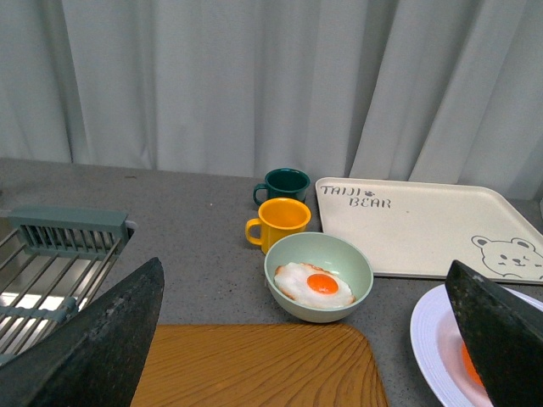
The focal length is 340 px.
What distance separates pixel x=395, y=262 from the camera? Use inches. A rough figure will do. -> roughly 20 inches
Pixel x=443, y=131 and pixel x=223, y=352: which is further from the camera? -> pixel x=443, y=131
Estimate how far from the lens pixel x=170, y=182 is. Use inches. A rough figure will do. -> roughly 27 inches
